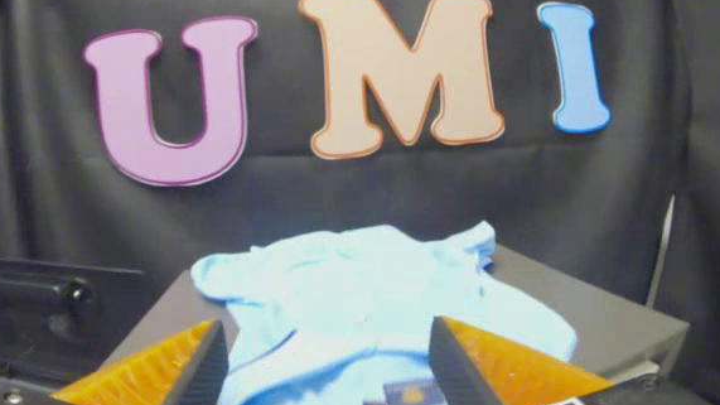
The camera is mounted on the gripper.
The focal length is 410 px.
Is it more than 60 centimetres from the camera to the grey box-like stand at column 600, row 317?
nope

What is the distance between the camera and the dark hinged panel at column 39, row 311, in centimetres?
37.7 centimetres

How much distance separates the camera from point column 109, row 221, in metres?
0.611 metres

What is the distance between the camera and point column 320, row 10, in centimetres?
54.1 centimetres

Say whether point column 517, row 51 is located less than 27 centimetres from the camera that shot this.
nope

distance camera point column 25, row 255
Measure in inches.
21.7 inches

